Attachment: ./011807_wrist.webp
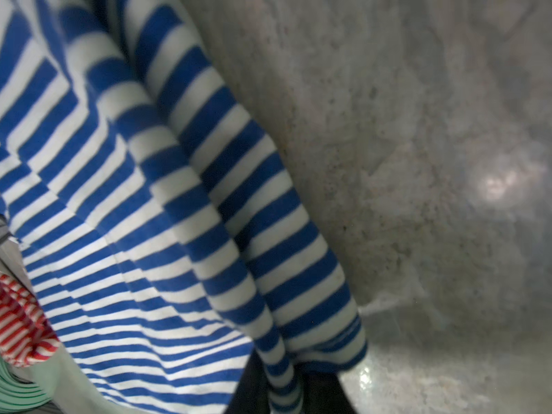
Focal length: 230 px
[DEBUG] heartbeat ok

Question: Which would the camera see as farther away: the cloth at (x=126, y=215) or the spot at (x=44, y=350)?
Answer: spot at (x=44, y=350)

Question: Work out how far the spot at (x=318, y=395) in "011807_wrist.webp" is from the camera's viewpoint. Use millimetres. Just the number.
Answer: 62

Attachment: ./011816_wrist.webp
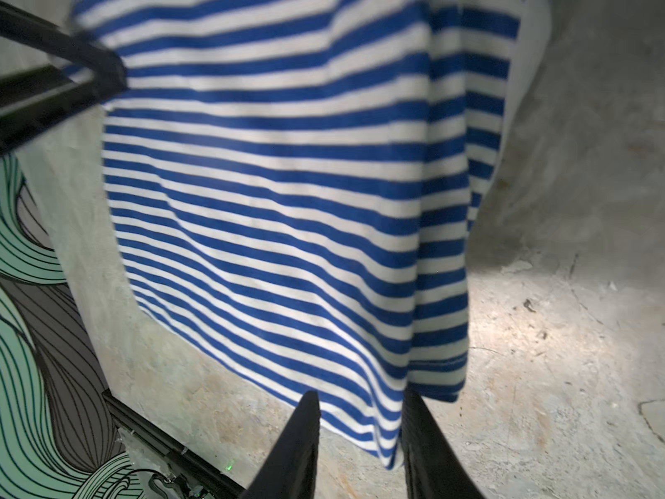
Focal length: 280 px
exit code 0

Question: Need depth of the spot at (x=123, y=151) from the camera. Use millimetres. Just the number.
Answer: 171

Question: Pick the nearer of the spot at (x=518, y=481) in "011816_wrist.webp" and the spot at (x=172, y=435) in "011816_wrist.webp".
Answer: spot at (x=518, y=481) in "011816_wrist.webp"

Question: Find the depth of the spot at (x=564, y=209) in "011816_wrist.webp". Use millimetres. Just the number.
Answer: 95

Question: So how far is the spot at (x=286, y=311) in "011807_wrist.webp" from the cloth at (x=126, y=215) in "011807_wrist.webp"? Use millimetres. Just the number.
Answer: 65

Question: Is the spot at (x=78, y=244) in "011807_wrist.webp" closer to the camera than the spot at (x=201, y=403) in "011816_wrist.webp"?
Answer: Yep.

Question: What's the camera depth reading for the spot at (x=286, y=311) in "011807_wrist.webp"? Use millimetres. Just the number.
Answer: 71

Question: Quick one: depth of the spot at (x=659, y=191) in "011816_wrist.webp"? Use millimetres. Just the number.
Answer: 79

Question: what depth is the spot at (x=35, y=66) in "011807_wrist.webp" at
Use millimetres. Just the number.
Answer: 75

